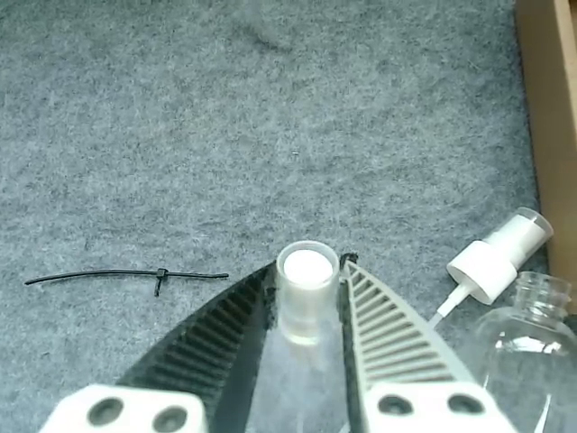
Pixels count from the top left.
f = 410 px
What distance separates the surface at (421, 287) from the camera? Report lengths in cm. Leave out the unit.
18.8
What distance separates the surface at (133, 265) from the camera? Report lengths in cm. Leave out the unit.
21.2
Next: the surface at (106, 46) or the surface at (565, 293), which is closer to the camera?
surface at (565, 293)
